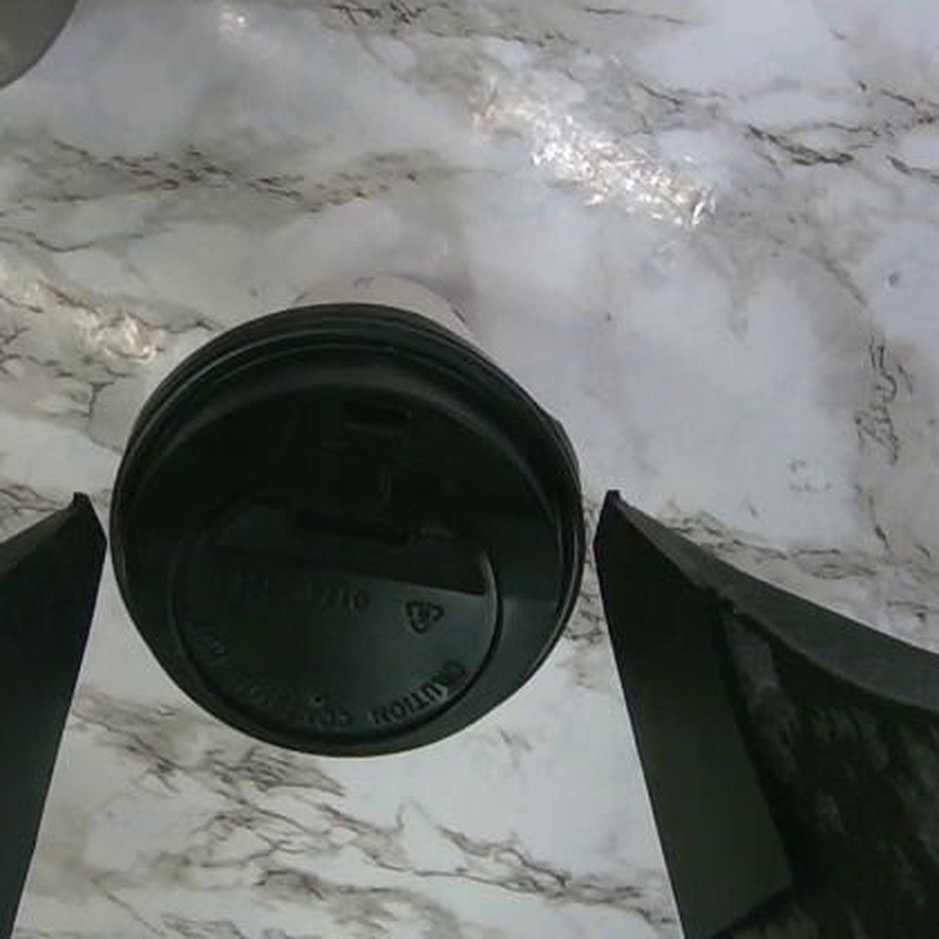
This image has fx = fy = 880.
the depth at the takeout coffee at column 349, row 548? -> around 15.6 cm
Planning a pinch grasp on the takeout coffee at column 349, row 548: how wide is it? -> around 8.6 cm
